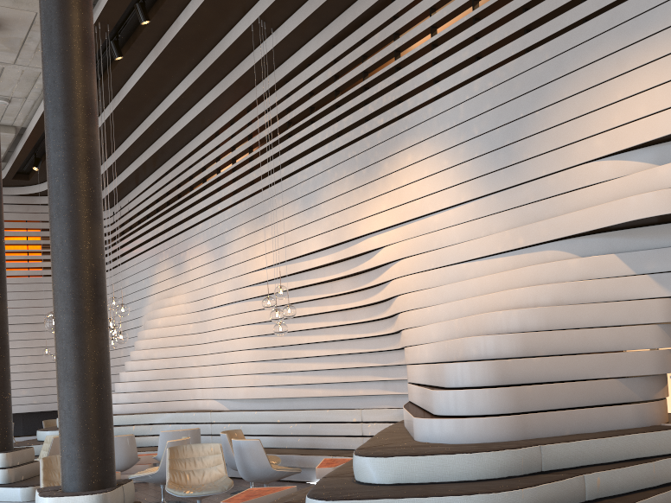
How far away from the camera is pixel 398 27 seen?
26.6 feet

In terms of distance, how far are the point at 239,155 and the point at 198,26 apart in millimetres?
2227

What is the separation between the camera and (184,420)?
11.7 metres

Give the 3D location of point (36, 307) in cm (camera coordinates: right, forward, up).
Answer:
(-674, 1702, -125)

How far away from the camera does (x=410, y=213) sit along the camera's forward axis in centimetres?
772

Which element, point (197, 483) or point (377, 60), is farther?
point (377, 60)

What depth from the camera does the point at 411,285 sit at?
7662 millimetres

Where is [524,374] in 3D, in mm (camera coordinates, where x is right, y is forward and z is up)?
(1276, 5118, -832)

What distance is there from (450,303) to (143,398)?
736cm

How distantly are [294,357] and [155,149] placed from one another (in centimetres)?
524

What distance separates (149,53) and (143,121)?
233 centimetres

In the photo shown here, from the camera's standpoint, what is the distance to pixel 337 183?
889cm

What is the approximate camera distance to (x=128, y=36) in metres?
10.6

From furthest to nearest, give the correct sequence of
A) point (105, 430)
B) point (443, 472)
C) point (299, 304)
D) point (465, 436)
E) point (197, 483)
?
1. point (299, 304)
2. point (197, 483)
3. point (105, 430)
4. point (465, 436)
5. point (443, 472)

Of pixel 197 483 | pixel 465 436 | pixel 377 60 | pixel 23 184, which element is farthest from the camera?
pixel 23 184

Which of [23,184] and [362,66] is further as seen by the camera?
[23,184]

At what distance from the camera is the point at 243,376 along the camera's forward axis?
11034mm

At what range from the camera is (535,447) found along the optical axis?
4.53m

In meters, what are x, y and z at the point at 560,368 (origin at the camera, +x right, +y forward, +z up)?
(1.54, 5.18, -0.80)

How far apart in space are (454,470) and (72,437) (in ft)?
8.62

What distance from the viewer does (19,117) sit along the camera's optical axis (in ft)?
44.2

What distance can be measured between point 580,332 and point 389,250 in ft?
9.73

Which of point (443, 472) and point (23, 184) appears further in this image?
point (23, 184)
